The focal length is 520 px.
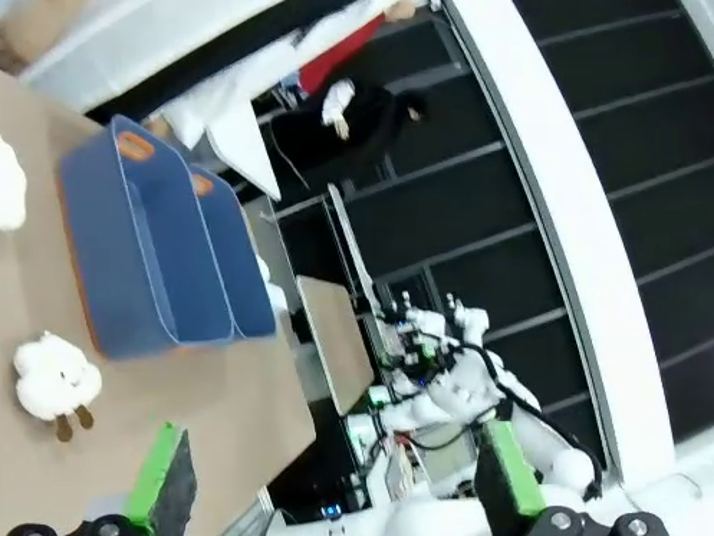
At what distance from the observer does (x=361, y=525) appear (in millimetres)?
976

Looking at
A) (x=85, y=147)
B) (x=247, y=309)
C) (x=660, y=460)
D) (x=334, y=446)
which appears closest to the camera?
(x=85, y=147)

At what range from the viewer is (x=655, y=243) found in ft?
10.960

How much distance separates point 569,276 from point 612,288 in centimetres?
32.7

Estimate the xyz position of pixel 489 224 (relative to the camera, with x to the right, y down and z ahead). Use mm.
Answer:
(983, -323, 3788)

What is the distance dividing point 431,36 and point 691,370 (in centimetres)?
329.0

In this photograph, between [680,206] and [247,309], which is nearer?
[247,309]

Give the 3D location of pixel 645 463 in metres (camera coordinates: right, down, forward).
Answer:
(2.072, 1.343, 3.121)

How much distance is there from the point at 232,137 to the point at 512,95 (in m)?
2.897

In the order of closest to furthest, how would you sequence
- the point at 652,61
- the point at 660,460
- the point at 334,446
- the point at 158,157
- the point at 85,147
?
the point at 85,147 < the point at 158,157 < the point at 334,446 < the point at 660,460 < the point at 652,61

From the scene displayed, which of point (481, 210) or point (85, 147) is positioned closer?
point (85, 147)

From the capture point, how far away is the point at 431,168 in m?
3.914

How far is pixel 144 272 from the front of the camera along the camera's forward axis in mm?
496

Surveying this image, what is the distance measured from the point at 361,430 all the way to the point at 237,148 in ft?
3.997

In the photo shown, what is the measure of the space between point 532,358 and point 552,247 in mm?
817

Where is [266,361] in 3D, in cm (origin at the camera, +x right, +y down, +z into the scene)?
(-18.1, 18.8, 102.7)

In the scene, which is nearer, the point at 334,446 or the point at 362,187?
the point at 334,446

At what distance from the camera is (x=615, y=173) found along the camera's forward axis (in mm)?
3450

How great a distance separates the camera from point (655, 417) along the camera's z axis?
3165mm

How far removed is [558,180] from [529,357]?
129.3 cm

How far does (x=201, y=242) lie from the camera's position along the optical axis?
697 millimetres

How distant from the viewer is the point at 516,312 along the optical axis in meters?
3.691

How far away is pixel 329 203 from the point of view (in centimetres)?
400.0
